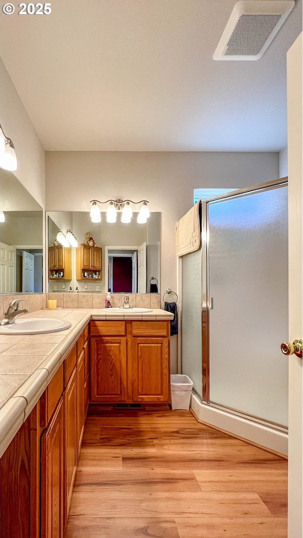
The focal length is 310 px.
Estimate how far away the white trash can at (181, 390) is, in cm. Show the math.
Edges: (181, 374), (181, 410)
Physical size: about 31.8 cm
Size in pixels = 410 - 374 = 36 px
Depth = focal length * physical size / size in pixels = 310 * 31.8 / 36 = 273.8 cm
